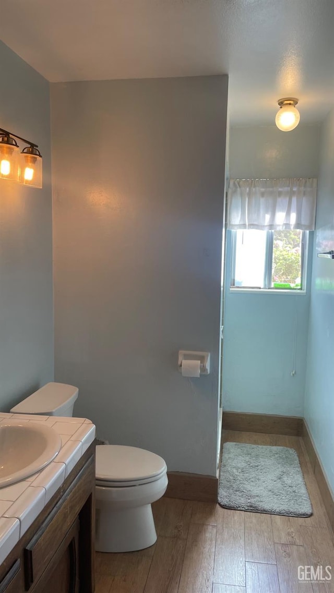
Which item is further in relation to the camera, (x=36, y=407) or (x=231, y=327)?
(x=231, y=327)

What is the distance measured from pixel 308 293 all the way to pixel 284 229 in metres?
0.52

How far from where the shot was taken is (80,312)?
8.38 feet

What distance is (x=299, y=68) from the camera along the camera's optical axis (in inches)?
84.0

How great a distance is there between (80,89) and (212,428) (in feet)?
6.87

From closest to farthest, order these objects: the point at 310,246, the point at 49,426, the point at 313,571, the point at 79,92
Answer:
the point at 49,426
the point at 313,571
the point at 79,92
the point at 310,246

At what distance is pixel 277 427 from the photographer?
11.2ft

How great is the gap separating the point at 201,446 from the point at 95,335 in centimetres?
92

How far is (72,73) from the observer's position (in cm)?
229

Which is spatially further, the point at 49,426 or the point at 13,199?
the point at 13,199

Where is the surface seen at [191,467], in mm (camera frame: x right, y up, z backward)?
(149, -1025, -2561)

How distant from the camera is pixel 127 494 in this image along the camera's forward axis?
1.97 meters

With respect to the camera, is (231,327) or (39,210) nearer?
(39,210)

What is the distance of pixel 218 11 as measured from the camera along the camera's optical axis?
1643 mm

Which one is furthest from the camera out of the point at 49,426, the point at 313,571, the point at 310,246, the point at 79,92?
the point at 310,246

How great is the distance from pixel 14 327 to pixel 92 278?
581mm

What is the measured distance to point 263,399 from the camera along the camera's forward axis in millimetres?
3432

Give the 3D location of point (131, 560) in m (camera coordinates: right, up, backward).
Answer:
(-0.17, -1.27, -2.06)

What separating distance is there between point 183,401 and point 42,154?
162cm

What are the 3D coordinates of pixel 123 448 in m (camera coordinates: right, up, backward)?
(-0.23, -0.81, -2.26)

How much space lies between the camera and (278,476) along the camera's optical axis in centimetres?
280

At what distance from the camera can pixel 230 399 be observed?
3.48m

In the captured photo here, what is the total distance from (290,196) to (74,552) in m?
2.64
